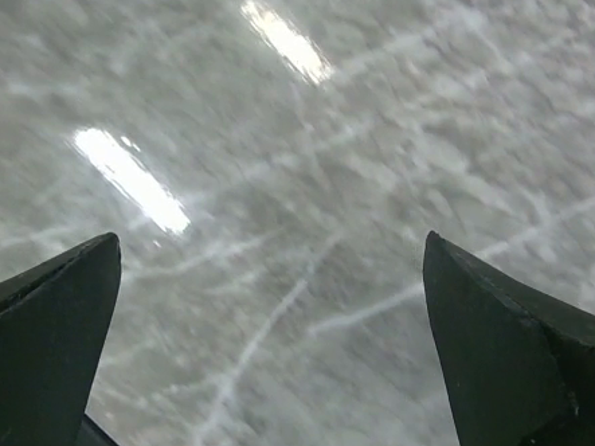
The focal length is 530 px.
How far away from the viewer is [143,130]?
0.245m

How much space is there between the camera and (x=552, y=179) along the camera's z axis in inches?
9.52

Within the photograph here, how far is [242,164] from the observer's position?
0.804 ft

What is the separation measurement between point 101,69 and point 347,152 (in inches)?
4.82

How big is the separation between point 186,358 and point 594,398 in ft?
0.694

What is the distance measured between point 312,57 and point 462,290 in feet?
0.512

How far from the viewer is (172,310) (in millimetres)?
253

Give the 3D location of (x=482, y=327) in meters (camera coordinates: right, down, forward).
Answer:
(0.036, 0.020, 0.105)

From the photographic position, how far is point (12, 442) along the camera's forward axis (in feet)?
0.311

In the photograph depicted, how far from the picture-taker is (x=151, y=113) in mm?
244

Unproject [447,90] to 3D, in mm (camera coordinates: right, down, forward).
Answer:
(69, -61, 239)

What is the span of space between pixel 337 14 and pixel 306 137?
0.059 meters

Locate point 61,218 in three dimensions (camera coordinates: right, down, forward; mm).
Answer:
(-113, -2, 250)

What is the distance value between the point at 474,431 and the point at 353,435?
0.155 meters

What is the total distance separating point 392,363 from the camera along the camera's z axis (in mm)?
252

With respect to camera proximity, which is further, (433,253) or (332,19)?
(332,19)

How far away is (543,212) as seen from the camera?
243 millimetres

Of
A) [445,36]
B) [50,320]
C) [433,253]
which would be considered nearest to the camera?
[50,320]

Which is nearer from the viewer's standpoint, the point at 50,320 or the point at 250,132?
the point at 50,320

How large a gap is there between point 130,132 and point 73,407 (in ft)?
0.504

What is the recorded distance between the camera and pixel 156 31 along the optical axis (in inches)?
9.48

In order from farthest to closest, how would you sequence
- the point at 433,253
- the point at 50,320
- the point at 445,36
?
the point at 445,36, the point at 433,253, the point at 50,320
